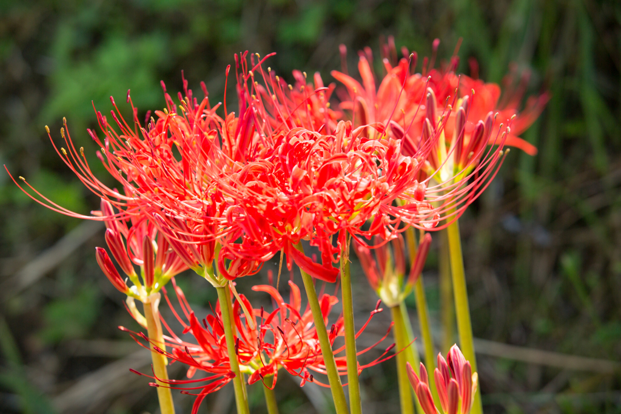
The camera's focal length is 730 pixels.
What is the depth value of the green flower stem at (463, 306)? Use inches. 19.9 inches
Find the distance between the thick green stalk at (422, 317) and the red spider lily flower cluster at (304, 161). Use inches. 6.5 inches
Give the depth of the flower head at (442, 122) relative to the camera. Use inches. 19.5 inches
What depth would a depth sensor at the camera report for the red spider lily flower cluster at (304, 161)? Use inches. 16.5 inches
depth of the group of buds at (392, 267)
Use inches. 21.3 inches
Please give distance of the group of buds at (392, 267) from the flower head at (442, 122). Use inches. 4.6 inches
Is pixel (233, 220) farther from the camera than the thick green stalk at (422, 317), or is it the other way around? the thick green stalk at (422, 317)
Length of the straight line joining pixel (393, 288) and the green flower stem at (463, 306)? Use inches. 2.0 inches
